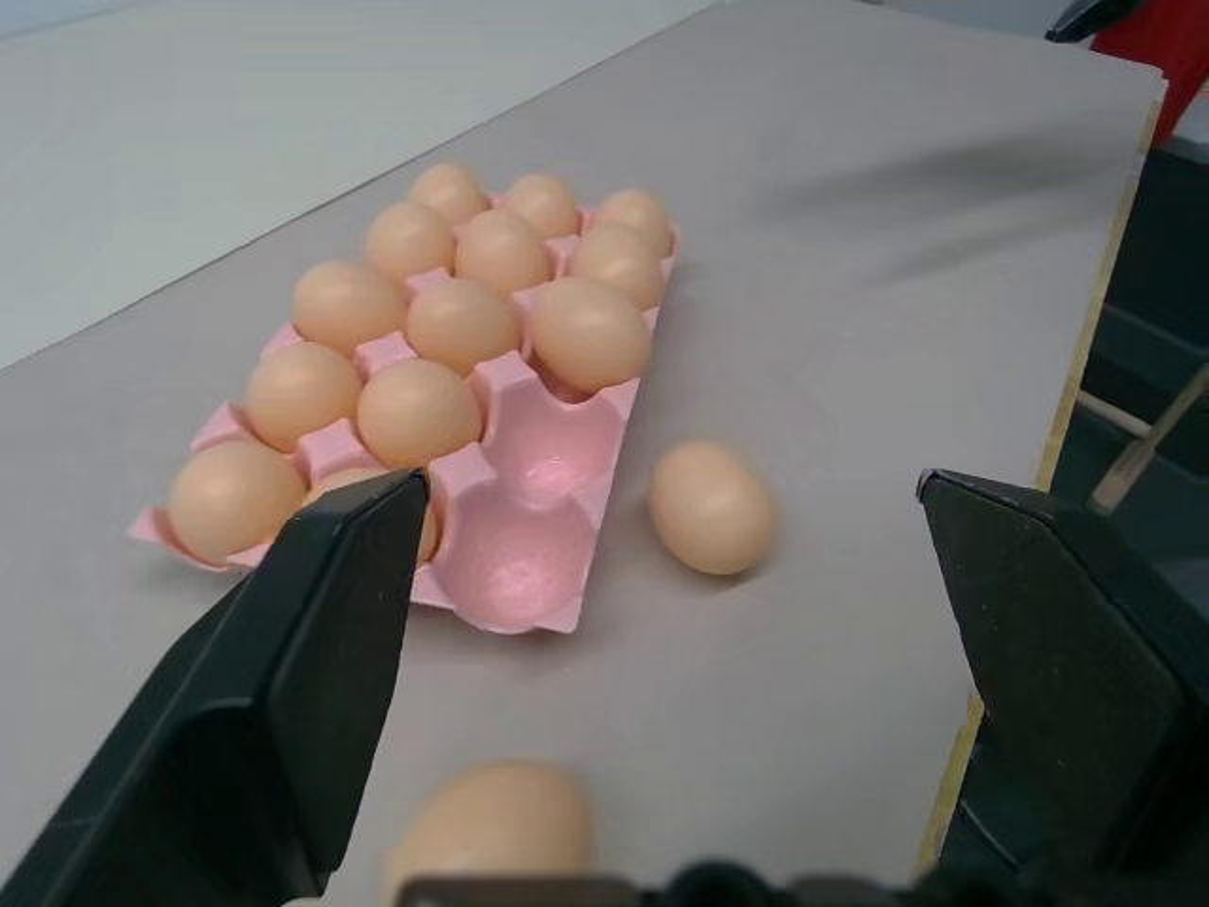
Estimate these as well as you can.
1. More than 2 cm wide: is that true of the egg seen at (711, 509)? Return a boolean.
True
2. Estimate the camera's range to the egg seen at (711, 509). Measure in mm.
Around 225 mm.
